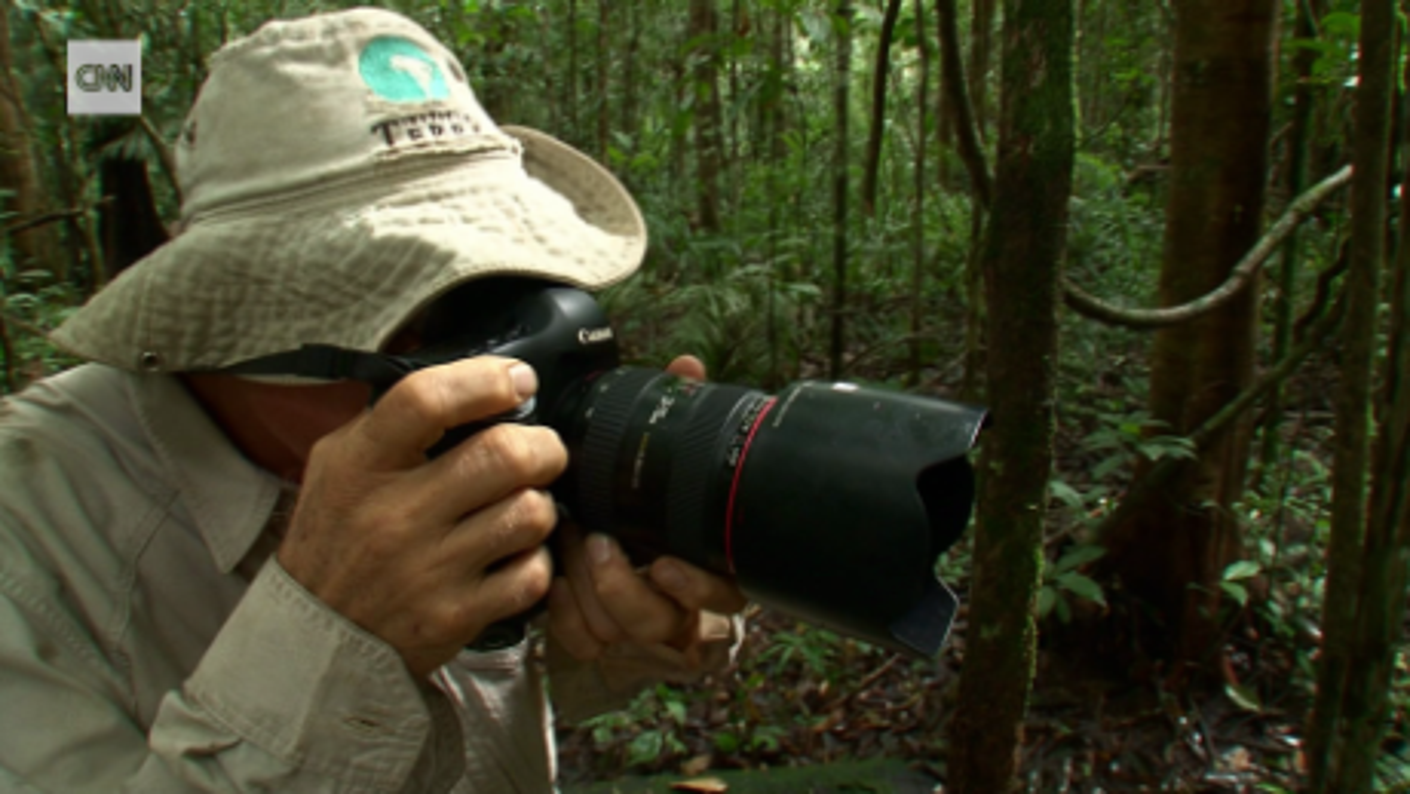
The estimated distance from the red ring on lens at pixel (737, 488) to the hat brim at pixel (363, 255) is 209 mm.
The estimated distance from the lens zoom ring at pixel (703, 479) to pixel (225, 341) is 247 mm.
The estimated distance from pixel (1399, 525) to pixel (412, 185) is 629 mm.
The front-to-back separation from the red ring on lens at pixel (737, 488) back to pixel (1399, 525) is 187 mm.
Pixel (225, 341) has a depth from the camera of 597 mm.
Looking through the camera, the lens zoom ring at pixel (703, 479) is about 581 mm away.
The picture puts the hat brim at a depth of 573 mm.
